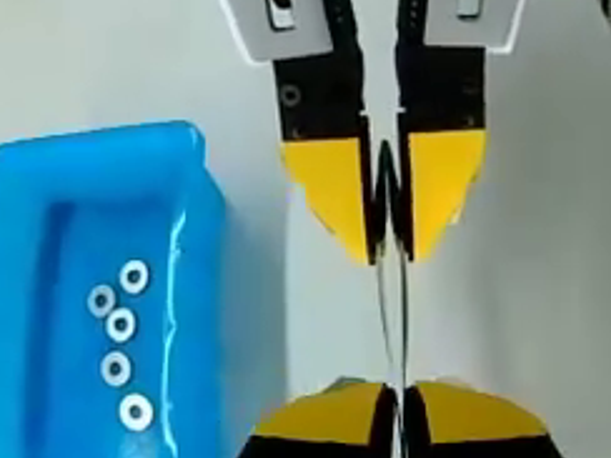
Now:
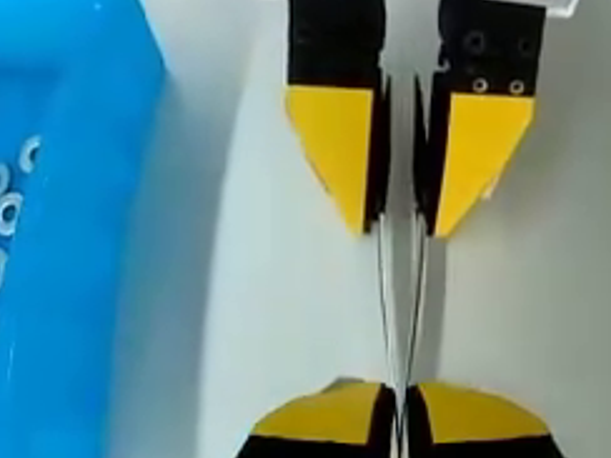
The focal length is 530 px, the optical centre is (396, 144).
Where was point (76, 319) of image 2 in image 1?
[203, 402]
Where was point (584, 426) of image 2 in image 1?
[562, 435]
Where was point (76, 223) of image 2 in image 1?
[194, 339]
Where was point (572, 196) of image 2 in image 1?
[544, 269]
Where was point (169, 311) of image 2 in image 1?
[262, 385]
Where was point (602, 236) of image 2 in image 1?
[568, 297]
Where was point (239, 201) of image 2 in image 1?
[301, 300]
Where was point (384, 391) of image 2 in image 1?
on the gripper
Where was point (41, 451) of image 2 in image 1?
out of view
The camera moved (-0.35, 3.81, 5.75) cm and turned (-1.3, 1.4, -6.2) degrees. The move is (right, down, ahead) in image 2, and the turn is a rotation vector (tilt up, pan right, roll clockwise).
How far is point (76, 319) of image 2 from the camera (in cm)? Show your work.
Match in image 1: (203, 402)
Lens distortion: too large to triangulate
Estimated depth: about 11.1 cm
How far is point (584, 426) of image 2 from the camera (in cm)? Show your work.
Match in image 1: (562, 435)
Lens distortion: too large to triangulate
Estimated depth: about 12.4 cm
